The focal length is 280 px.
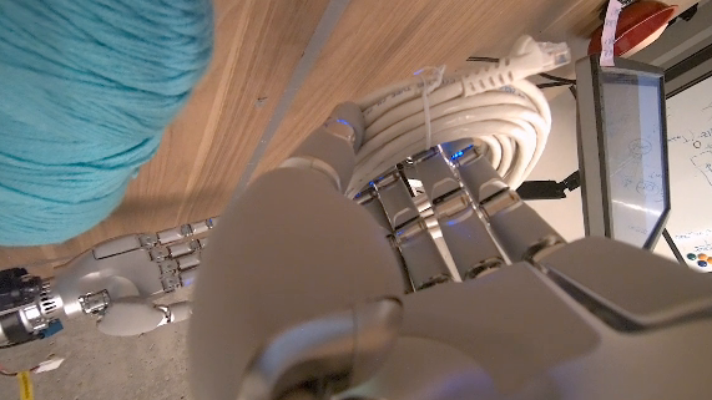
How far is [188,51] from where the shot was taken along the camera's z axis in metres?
0.16

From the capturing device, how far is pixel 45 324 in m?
0.32

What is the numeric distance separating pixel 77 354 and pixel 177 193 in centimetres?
51.1

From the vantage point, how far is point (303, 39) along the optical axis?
0.957ft

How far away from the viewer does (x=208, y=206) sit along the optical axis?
54.4cm

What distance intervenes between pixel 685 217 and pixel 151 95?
199.9 centimetres

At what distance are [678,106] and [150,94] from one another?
6.381ft

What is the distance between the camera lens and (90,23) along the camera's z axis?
12.3 centimetres

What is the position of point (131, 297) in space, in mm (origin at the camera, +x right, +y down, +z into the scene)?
(-285, 115, 359)

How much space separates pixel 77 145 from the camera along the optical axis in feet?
0.55

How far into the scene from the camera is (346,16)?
11.33 inches

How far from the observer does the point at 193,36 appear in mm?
155

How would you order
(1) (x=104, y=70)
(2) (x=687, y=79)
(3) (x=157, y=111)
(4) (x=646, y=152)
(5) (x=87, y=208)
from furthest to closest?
(2) (x=687, y=79) > (4) (x=646, y=152) > (5) (x=87, y=208) > (3) (x=157, y=111) > (1) (x=104, y=70)

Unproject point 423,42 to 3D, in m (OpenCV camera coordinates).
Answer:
(0.090, -0.190, 0.372)

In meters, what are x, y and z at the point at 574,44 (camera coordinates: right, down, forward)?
(0.493, -0.321, 0.619)

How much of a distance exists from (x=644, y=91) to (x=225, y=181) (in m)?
0.87

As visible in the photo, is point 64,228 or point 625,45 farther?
point 625,45

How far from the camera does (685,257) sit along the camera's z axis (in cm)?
126.1

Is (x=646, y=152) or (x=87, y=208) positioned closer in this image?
(x=87, y=208)

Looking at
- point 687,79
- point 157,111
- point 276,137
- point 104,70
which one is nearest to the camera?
point 104,70

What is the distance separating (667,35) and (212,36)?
198.4cm

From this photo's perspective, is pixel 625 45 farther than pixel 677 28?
No

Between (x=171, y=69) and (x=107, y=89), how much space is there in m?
0.03
